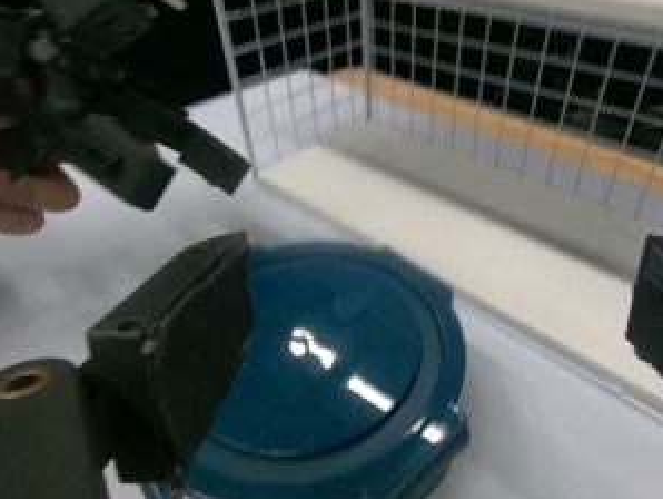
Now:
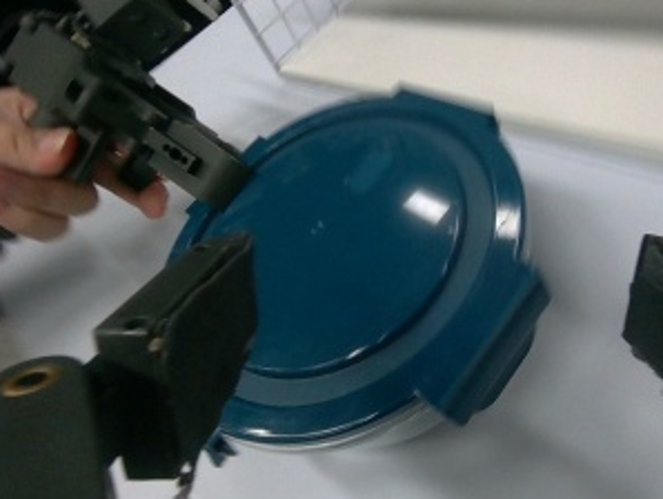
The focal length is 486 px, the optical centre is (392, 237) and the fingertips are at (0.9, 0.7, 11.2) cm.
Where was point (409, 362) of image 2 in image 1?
[354, 469]
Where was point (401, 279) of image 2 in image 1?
[361, 403]
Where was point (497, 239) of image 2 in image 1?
[440, 389]
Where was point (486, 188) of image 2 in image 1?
[437, 345]
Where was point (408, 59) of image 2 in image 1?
[371, 204]
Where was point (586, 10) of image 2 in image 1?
[516, 213]
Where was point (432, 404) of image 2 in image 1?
out of view
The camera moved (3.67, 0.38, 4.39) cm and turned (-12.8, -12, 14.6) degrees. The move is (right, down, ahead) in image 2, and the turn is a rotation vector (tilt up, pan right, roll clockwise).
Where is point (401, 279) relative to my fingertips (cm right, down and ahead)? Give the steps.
In image 1: (361, 403)
Lens distortion: small
Corrected for the turn = (361, 403) rotated by (12.8, 12, -14.6) degrees = (490, 281)
Parallax in x = 490 - 401 = 89 px
Pixels from centre = 490 - 392 = 98 px
Depth = (focal length * move right - pixels from centre * move ahead) / parallax = (486 * 3.67 - 98 * 4.39) / 89 = (1783.62 - 430.22) / 89 = 1353.4 / 89 = 15.2 cm
Right of the camera = (x - centre x) * depth / focal length = (401 - 392) * 15.2 / 486 = 0.3 cm
Down from the camera = (y - centre y) * depth / focal length = (279 - 237) * 15.2 / 486 = 1.3 cm
Offset = (right, down, depth) - fingertips = (0.3, 1.3, 15.2) - (0.9, 0.7, 11.2) = (-0.6, 0.6, 4.0) cm
Would the fingertips close on that exact spot? no
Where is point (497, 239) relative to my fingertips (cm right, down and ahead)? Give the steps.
In image 1: (440, 389)
Lens distortion: small
Corrected for the turn = (440, 389) rotated by (12.8, 12, -14.6) degrees = (566, 251)
Parallax in x = 566 - 497 = 69 px
Pixels from centre = 566 - 392 = 174 px
Depth = (focal length * move right - pixels from centre * move ahead) / parallax = (486 * 3.67 - 174 * 4.39) / 69 = (1783.62 - 763.86) / 69 = 1019.76 / 69 = 14.8 cm
Right of the camera = (x - centre x) * depth / focal length = (497 - 392) * 14.8 / 486 = 3.2 cm
Down from the camera = (y - centre y) * depth / focal length = (239 - 237) * 14.8 / 486 = 0.1 cm
Offset = (right, down, depth) - fingertips = (3.2, 0.1, 14.8) - (0.9, 0.7, 11.2) = (2.3, -0.6, 3.6) cm
Would the fingertips close on that exact spot? no
